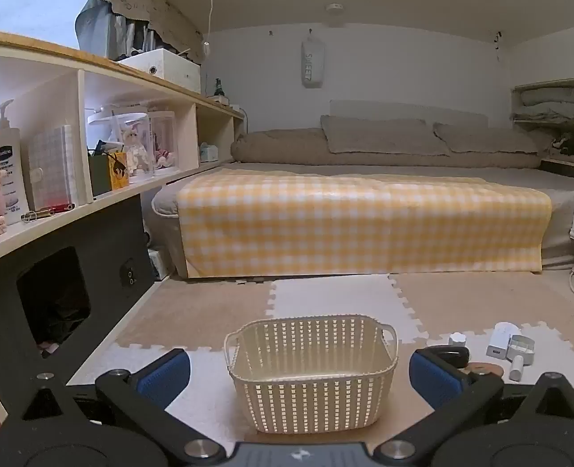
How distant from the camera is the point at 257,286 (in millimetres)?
778

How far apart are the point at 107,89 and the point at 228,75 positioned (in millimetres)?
1559

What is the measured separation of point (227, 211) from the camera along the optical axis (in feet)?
2.486

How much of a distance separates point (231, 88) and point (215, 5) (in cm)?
61.3

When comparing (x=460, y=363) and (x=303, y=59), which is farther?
(x=303, y=59)

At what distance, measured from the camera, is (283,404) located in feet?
1.057

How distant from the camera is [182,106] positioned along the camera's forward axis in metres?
1.087

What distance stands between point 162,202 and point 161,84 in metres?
0.347

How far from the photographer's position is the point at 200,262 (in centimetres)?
80.3

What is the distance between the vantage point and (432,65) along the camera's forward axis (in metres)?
1.944

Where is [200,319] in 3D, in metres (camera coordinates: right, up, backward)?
(-0.177, -0.170, -0.639)

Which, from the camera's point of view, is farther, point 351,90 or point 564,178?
point 351,90

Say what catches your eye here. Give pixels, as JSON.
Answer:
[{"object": "black case", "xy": [454, 355]}, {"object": "brown brush", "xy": [490, 369]}]

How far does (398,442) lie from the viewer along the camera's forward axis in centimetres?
5.6

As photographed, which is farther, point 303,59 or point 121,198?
point 303,59

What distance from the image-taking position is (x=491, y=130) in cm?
185.9

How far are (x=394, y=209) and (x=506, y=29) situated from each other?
1960 millimetres

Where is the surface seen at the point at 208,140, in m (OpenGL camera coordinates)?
(-0.440, 0.524, -1.773)
